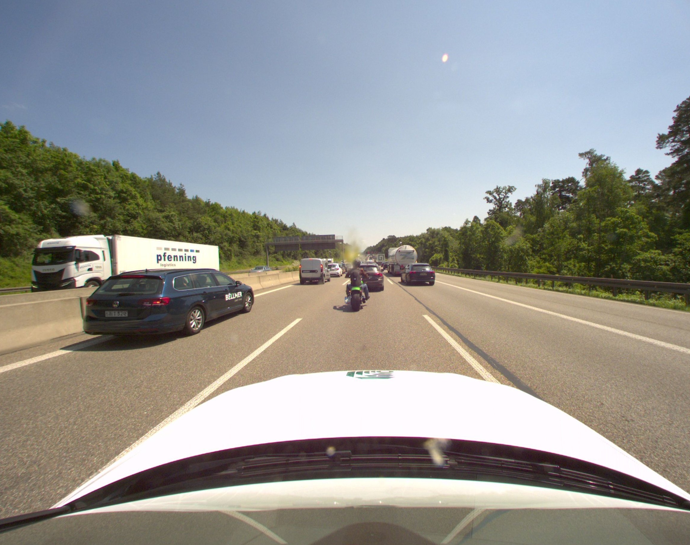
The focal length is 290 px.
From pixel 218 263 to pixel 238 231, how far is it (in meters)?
47.1

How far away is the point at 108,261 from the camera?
20.8 meters

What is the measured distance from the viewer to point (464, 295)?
12371 mm

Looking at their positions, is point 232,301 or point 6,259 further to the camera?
point 6,259

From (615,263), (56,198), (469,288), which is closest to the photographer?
(469,288)

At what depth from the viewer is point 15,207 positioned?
3550 centimetres

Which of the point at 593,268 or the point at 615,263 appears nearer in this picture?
the point at 615,263

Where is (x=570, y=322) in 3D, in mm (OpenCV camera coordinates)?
(5397, 1187, 6560)

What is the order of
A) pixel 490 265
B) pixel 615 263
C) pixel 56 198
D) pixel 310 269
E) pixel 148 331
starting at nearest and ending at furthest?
pixel 148 331
pixel 310 269
pixel 615 263
pixel 56 198
pixel 490 265

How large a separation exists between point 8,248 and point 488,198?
76592 millimetres

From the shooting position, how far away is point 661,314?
733cm

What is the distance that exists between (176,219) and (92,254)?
116 feet

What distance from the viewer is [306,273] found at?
2089 cm

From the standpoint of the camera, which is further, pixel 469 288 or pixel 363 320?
pixel 469 288

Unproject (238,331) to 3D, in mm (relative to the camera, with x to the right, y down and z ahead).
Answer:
(-2390, 1304, 6860)

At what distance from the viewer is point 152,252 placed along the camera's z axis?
2463cm

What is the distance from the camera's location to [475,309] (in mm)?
8738

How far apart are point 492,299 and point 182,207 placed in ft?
211

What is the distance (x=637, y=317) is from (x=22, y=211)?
164ft

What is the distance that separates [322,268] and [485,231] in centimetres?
3675

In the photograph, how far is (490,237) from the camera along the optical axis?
154ft

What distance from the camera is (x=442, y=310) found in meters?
8.80

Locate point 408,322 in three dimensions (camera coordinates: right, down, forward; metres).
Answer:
(1.59, 1.23, 7.13)
